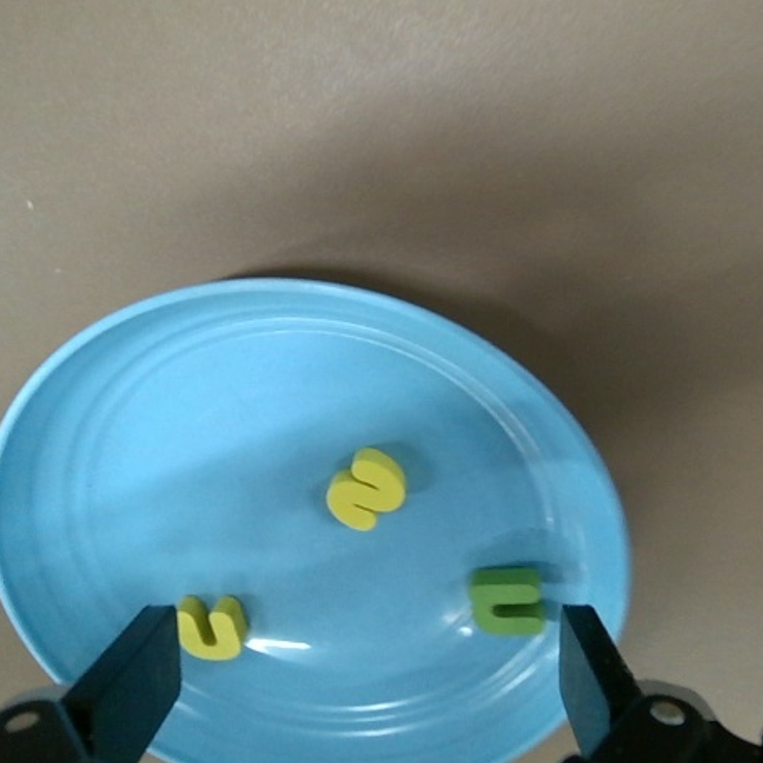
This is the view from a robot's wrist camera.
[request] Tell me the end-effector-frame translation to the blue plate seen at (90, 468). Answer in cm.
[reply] It's 9 centimeters to the left, 3 centimeters up and 4 centimeters forward.
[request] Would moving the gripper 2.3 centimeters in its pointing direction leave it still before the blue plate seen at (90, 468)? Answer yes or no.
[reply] yes
